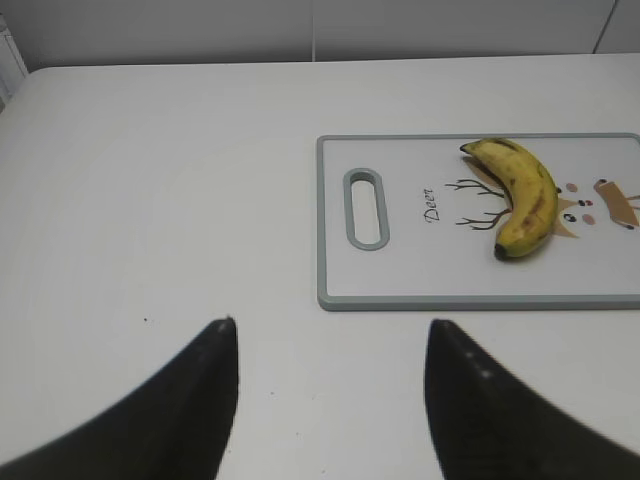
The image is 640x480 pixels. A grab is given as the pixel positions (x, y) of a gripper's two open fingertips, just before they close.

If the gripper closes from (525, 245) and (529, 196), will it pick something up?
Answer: No

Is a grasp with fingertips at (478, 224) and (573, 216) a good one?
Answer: Yes

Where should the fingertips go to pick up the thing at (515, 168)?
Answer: [[485, 201], [566, 200]]

